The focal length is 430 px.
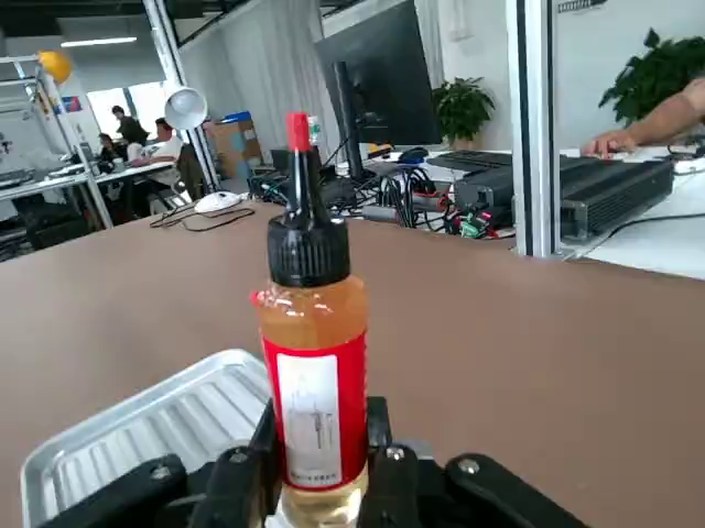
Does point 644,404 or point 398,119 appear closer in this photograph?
point 644,404

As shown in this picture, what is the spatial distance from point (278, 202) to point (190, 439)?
0.87m

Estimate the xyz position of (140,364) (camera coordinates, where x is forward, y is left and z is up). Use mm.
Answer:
(476, 240, -111)

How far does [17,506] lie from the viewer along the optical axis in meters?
0.32

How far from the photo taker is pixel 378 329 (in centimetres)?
45.6

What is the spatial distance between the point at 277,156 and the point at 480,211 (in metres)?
0.88

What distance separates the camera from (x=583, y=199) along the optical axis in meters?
0.57

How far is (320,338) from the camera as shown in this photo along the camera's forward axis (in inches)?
4.24

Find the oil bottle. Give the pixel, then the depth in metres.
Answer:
(313,363), 0.110 metres

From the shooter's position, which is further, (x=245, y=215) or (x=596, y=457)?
(x=245, y=215)

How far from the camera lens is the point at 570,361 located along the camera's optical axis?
1.152 ft

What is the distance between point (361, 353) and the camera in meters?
0.12

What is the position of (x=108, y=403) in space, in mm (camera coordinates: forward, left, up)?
(418, 242, -136)

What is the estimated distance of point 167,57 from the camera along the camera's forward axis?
1.25 m

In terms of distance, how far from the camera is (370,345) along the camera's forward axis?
429 millimetres

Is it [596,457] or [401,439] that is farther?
[401,439]

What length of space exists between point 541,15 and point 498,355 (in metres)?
0.34

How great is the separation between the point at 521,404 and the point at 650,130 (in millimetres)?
971
